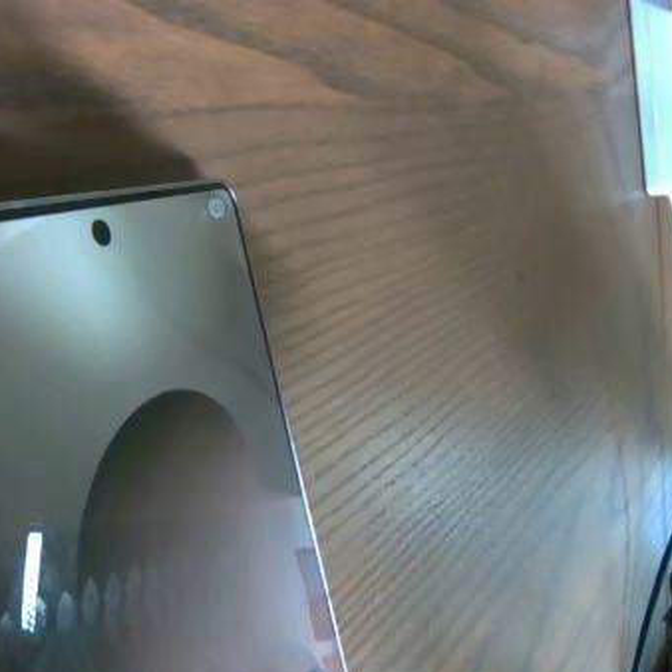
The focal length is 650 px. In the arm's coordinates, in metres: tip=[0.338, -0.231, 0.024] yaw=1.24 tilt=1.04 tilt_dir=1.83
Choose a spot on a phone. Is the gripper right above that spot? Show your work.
Phone: at (20, 338)
Where the gripper would land: (227, 557)
Error right in the image ~ -0.038 m
Error up in the image ~ 0.036 m
Image right, in the arm's axes = (cos(yaw), sin(yaw)) = (cos(1.24), sin(1.24)) = (0.325, 0.946)
Image up, in the arm's axes = (-sin(yaw), cos(yaw)) = (-0.946, 0.325)
Move = error right * image right + error up * image up = -0.038 * (0.325, 0.946) + 0.036 * (-0.946, 0.325) = (-0.046, -0.024) m
Target = tip + move = (0.338, -0.231) + (-0.046, -0.024) = (0.292, -0.255) m
Distance to move = sqrt((-0.046)**2 + (-0.024)**2) = 0.052 m
Lined up (within 0.02 m)? 0.052 >= 0.02, so no
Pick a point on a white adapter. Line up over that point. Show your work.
White adapter: at (663, 132)
Where the gripper would land: (227, 557)
Error right in the image ~ 0.339 m
Error up in the image ~ 0.189 m
Image right, in the arm's axes = (cos(yaw), sin(yaw)) = (cos(1.24), sin(1.24)) = (0.325, 0.946)
Image up, in the arm's axes = (-sin(yaw), cos(yaw)) = (-0.946, 0.325)
Move = error right * image right + error up * image up = 0.339 * (0.325, 0.946) + 0.189 * (-0.946, 0.325) = (-0.069, 0.382) m
Target = tip + move = (0.338, -0.231) + (-0.069, 0.382) = (0.269, 0.151) m
Distance to move = sqrt((-0.069)**2 + 0.382**2) = 0.388 m
Already lined up (within 0.02 m)? 0.388 >= 0.02, so no
